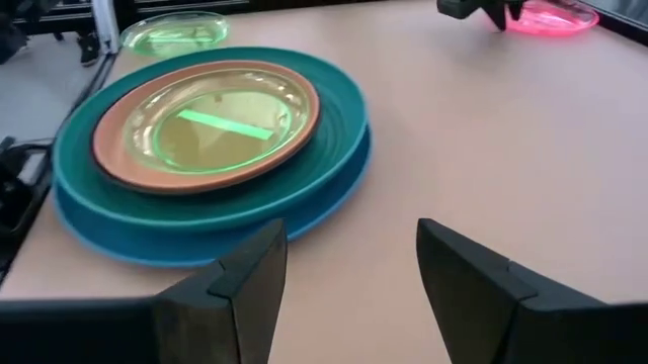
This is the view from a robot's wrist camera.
range to the salmon plate seen at (137, 161) from gripper tips: 21 centimetres
the blue plate seen at (202, 232) left-right offset from the jaws: 9 centimetres to the left
Aim at the dark green plate seen at (334, 102) image vertical direction: up
sideways alignment to the neon-green plate seen at (218, 128): 11 centimetres to the left
the neon-green plate seen at (218, 128) forward distance from tips along the tool axis: 20 centimetres
